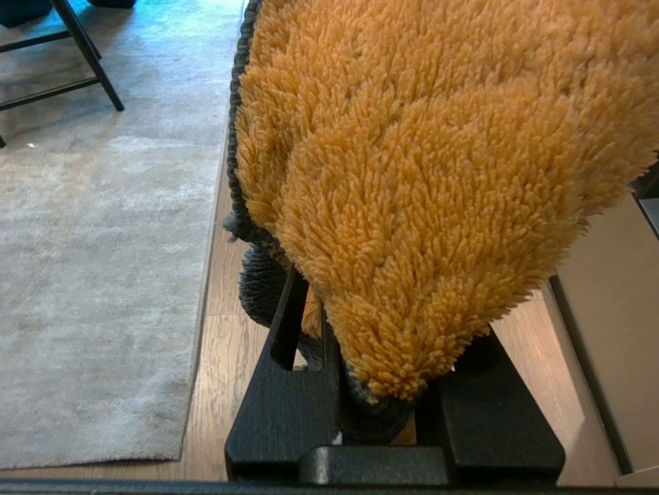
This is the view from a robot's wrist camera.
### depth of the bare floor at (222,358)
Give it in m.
Looks like 1.061 meters.

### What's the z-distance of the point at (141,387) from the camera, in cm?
Maybe 101.2 centimeters.

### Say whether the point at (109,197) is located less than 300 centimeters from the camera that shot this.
Yes

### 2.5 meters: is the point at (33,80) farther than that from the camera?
No

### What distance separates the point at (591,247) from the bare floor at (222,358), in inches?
Looks like 34.6 inches.

